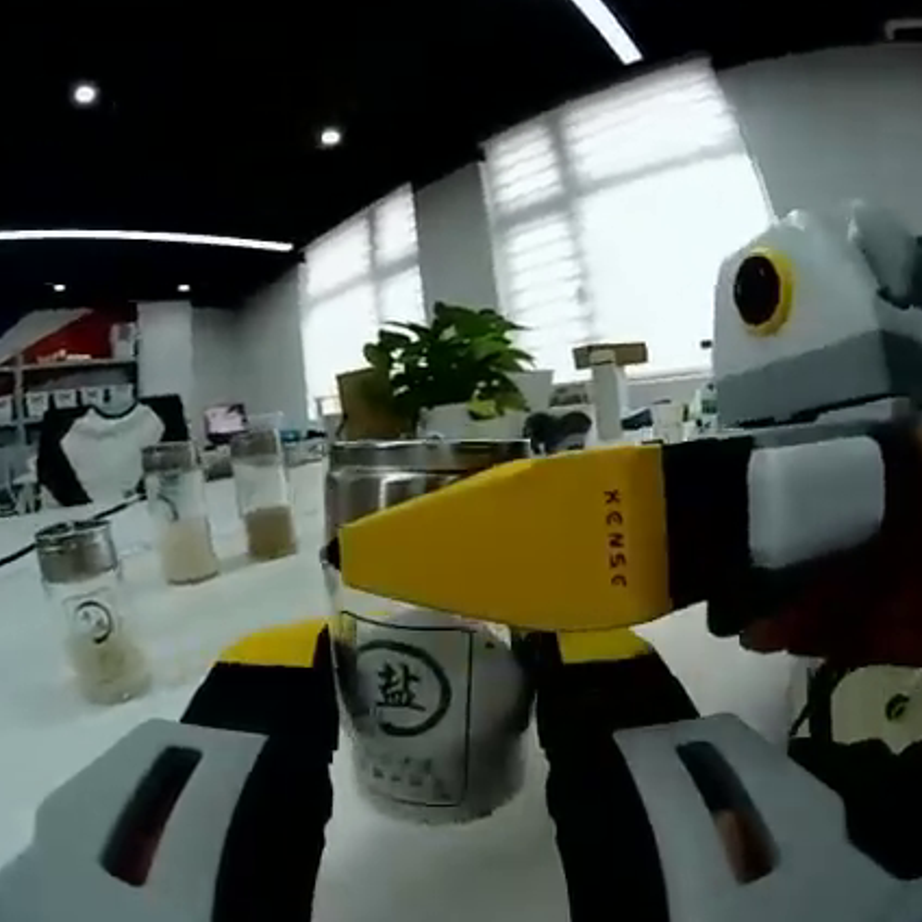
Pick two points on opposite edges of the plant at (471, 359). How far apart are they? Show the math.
Real size: about 39.3 cm
Edge pixels: (371, 363), (531, 358)
Size in pixels = sqrt((531 - 371)^2 + (363 - 358)^2) = 160 px
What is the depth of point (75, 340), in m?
3.761
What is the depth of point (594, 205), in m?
2.318
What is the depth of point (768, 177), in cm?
162.6
